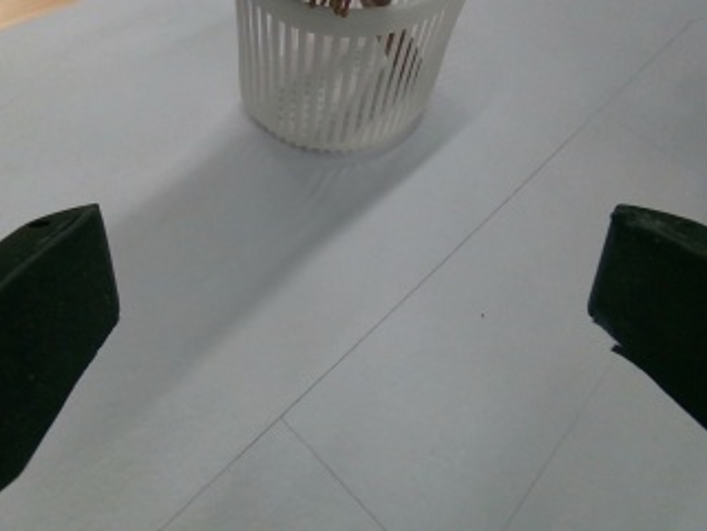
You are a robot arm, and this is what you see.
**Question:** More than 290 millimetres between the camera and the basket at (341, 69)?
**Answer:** no

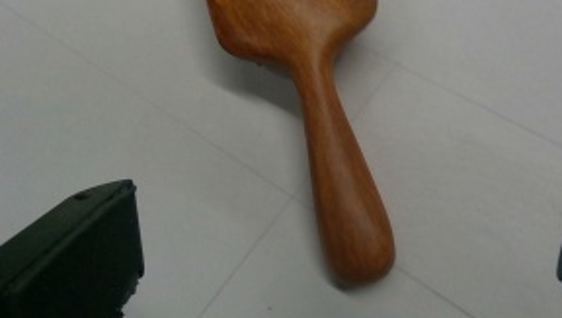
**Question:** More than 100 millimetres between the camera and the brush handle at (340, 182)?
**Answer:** yes

